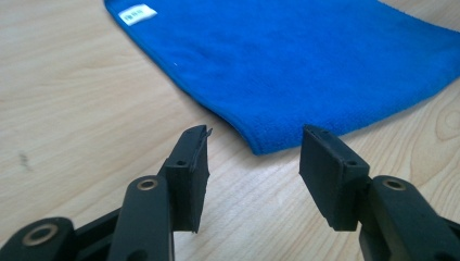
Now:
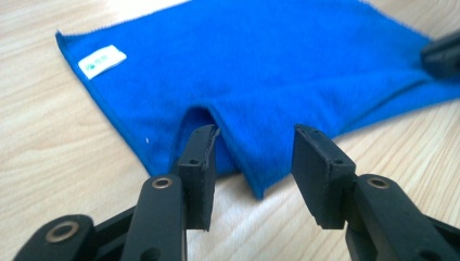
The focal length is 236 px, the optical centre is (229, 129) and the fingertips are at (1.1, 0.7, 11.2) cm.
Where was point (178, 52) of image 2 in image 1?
[199, 12]
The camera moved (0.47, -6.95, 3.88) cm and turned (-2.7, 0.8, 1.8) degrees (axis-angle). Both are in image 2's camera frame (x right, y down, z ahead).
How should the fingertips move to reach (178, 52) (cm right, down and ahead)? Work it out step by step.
Same point in image 1: (199, 12)
Lens distortion: small
Without the rotation = (199, 12) rotated by (2.7, -0.8, -1.8) degrees = (191, -1)
Parallax in y = -1 - 52 = -53 px
Pixels from centre = -1 - 129 = -130 px
Depth = (focal length · move down - pixels from centre · move ahead) / parallax = (236 · (-6.95) - (-130) · 3.88) / (-53) = (-1640.2 - (-504.4)) / (-53) = -1135.8 / (-53) = 21.4 cm
Right of the camera = (x - centre x) · depth / focal length = (178 - 229) · 21.4 / 236 = -4.6 cm
Down from the camera = (y - centre y) · depth / focal length = (52 - 129) · 21.4 / 236 = -7.0 cm
From the fingertips = (right, down, depth) - fingertips = (-4.6, -7.0, 21.4) - (1.1, 0.7, 11.2) = (-5.7, -7.7, 10.2) cm
If I closed now, would that point be between the fingertips? no
